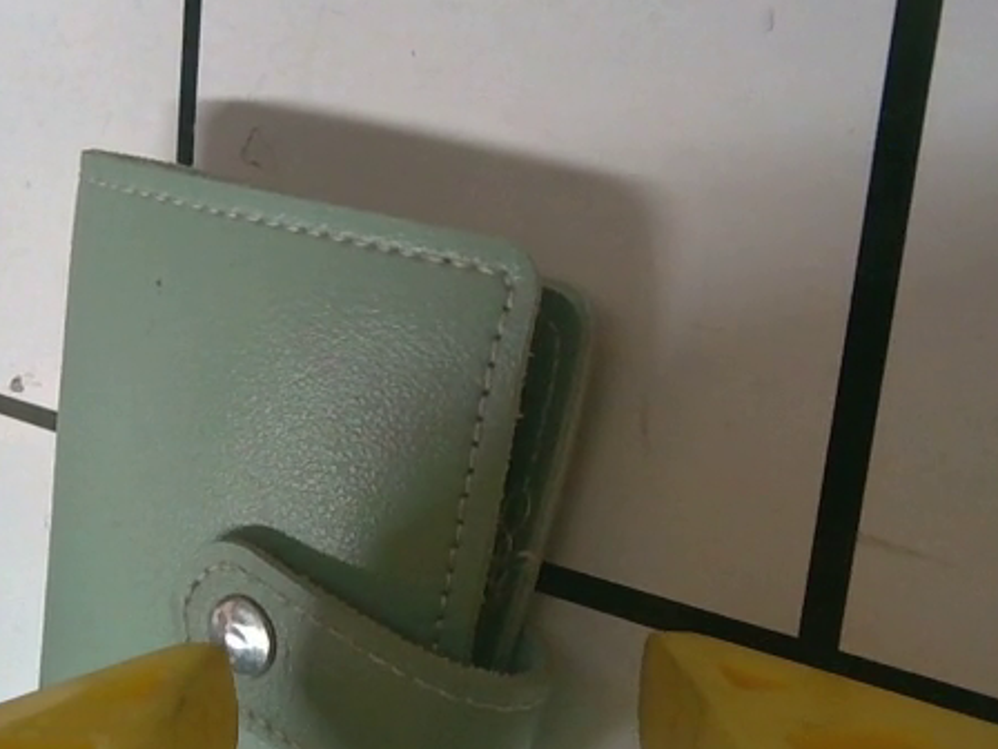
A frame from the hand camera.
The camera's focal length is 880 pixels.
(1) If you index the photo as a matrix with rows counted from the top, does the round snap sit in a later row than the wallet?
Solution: yes
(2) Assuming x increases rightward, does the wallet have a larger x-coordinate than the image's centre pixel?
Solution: no
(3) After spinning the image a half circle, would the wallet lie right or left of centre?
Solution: right
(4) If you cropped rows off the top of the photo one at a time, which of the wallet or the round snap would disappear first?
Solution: the wallet
